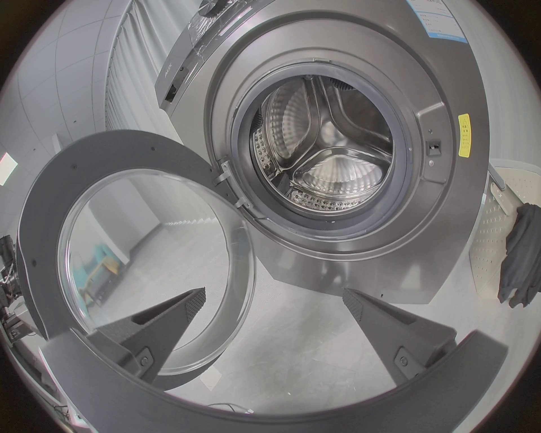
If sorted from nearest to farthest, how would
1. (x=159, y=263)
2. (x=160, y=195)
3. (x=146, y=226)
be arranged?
(x=159, y=263), (x=160, y=195), (x=146, y=226)

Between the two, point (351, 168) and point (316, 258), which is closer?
point (316, 258)

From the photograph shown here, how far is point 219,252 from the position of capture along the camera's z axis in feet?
3.525

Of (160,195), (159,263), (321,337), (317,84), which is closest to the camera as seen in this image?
(317,84)

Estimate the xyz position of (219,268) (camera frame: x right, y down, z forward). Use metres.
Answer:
(-0.338, 0.344, 0.909)

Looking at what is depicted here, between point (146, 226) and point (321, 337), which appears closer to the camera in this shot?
point (321, 337)

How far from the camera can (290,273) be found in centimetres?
51.0

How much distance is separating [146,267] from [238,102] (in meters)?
2.147

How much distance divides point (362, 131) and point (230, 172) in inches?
15.78

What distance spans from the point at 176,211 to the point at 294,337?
2.282 meters

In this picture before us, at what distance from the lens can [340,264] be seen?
34.1cm

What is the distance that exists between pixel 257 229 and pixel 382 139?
1.524 feet

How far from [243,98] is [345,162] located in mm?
390

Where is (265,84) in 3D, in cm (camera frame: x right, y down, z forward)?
(-0.8, -19.5, 17.2)

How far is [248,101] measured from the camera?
0.200 meters

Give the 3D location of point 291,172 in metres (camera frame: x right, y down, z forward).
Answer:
(0.085, -0.178, 0.584)

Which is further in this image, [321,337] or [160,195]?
[160,195]

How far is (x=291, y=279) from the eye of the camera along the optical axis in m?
0.544

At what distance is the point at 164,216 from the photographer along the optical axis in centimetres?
253.6

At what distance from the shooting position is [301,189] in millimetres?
557

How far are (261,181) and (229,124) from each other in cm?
15.9

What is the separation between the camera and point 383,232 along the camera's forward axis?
23.0cm

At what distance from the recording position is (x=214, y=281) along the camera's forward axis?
83.0 cm
